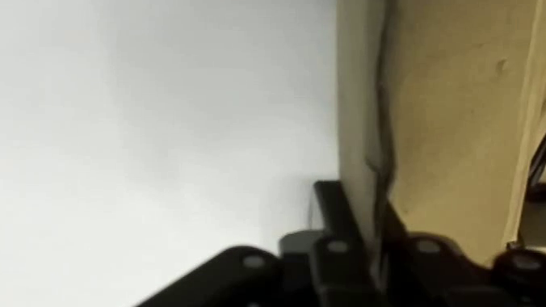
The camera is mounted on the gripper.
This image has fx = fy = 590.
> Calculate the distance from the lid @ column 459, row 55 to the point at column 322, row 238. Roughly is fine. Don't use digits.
Seven centimetres.
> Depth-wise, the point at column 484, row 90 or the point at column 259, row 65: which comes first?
The point at column 484, row 90.
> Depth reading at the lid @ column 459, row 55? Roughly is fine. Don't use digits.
Sixteen centimetres.
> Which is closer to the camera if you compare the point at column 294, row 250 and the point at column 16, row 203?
The point at column 294, row 250.
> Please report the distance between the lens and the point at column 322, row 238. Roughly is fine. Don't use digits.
Thirteen centimetres.
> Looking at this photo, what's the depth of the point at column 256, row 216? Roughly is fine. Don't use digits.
Thirty-eight centimetres.
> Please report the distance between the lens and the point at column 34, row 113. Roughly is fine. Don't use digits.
Thirty-five centimetres.
